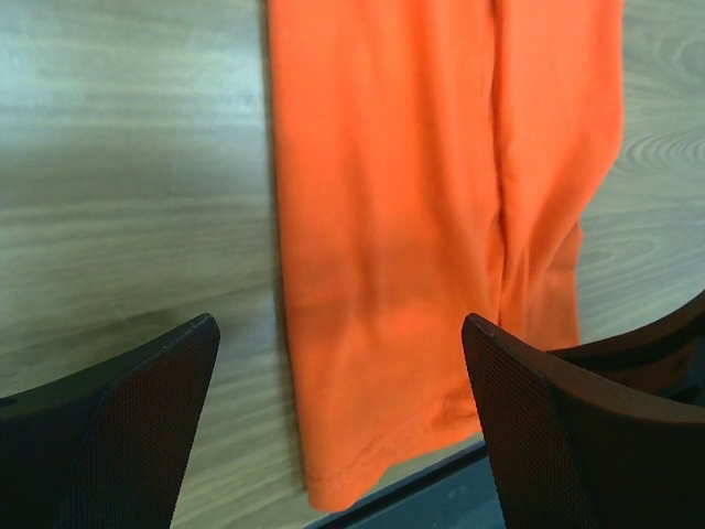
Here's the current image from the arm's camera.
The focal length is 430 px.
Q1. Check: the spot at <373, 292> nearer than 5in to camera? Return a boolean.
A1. False

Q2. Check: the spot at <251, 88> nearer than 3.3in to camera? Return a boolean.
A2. False

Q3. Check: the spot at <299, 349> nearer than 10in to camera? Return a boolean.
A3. True

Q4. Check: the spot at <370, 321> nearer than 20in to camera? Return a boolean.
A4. True

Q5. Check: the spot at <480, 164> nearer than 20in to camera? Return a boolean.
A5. True

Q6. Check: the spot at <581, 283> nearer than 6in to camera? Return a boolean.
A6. False

